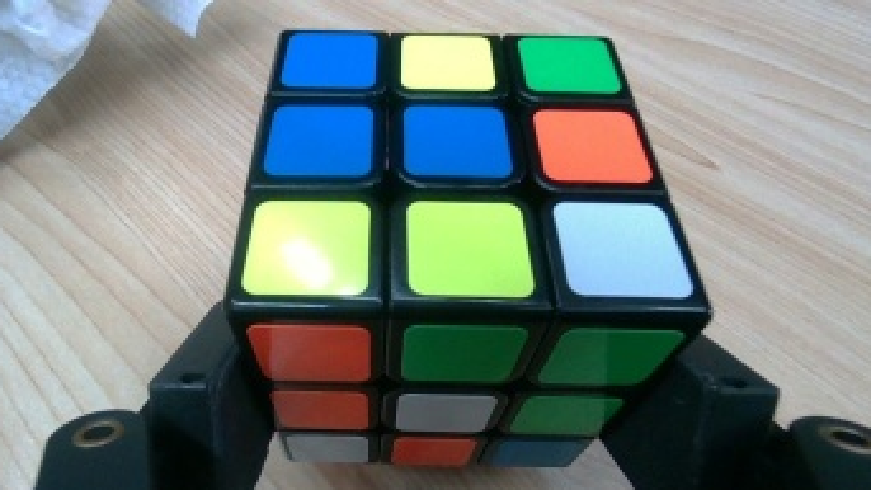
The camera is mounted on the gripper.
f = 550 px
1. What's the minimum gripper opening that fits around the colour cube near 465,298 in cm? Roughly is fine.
5
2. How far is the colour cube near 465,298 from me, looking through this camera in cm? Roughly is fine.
6
